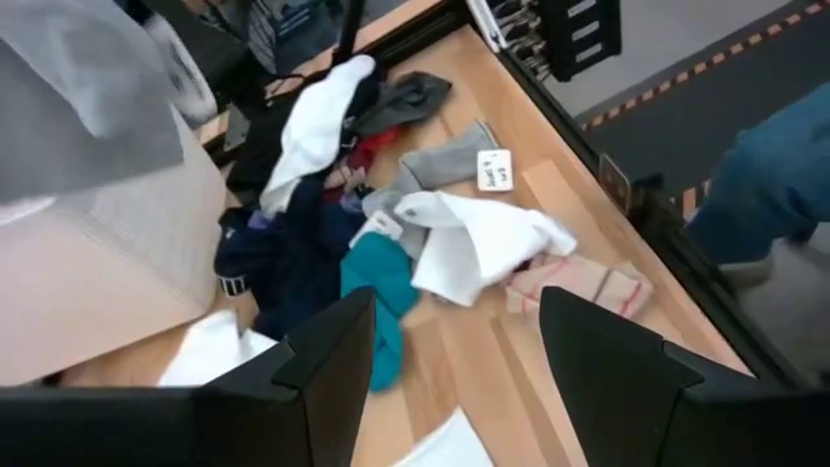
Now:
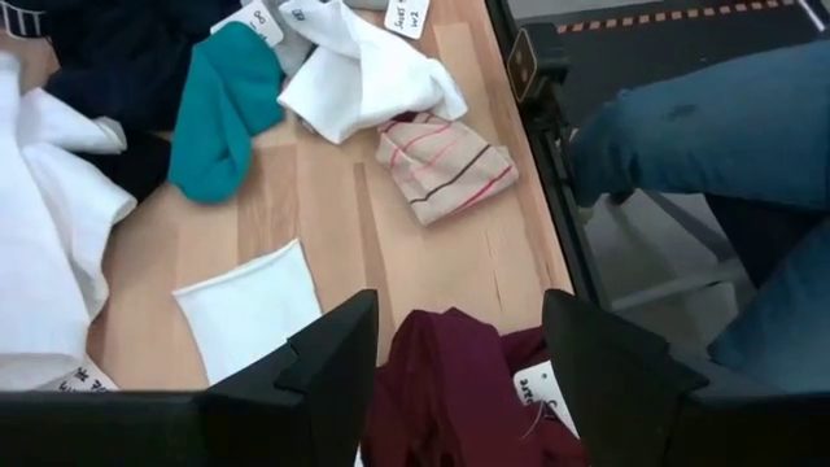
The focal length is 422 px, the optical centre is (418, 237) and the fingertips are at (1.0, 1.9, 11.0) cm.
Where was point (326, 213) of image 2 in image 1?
[478, 374]
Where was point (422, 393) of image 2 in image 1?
out of view
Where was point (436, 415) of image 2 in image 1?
out of view
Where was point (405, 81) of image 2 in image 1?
[511, 236]
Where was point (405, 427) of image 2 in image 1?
out of view
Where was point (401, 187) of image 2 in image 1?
[538, 331]
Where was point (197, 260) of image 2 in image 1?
[381, 445]
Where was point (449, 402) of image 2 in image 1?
out of view
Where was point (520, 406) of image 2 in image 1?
out of view
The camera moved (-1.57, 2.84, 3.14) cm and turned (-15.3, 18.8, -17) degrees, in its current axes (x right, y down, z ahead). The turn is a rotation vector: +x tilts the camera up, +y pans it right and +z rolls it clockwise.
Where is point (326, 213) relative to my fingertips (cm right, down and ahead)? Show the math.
Same point in image 1: (478, 374)
Lens distortion: small
Without the rotation = (478, 374) rotated by (15.3, -18.8, 17) degrees = (315, 250)
Parallax in y = 250 - 213 = 37 px
Pixels from centre = 250 - 237 = 13 px
Depth = (focal length · move down - pixels from centre · move ahead) / parallax = (422 · 2.84 - 13 · 3.14) / 37 = (1198.48 - 40.82) / 37 = 1157.66 / 37 = 31.3 cm
Right of the camera = (x - centre x) · depth / focal length = (326 - 418) · 31.3 / 422 = -6.8 cm
Down from the camera = (y - centre y) · depth / focal length = (213 - 237) · 31.3 / 422 = -1.8 cm
Offset = (right, down, depth) - fingertips = (-6.8, -1.8, 31.3) - (1.0, 1.9, 11.0) = (-7.8, -3.7, 20.3) cm
If I closed now, would that point be between the fingertips? no
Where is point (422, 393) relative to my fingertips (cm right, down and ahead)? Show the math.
Same point in image 1: out of view, so can't triangulate
Estimated depth ≈ 24.3 cm
Right of the camera = (x - centre x) · depth / focal length = (422 - 418) · 24.3 / 422 = 0.2 cm
Down from the camera = (y - centre y) · depth / focal length = (393 - 237) · 24.3 / 422 = 9.0 cm
Offset = (right, down, depth) - fingertips = (0.2, 9.0, 24.3) - (1.0, 1.9, 11.0) = (-0.8, 7.1, 13.3) cm
If I closed now, would that point be between the fingertips? no
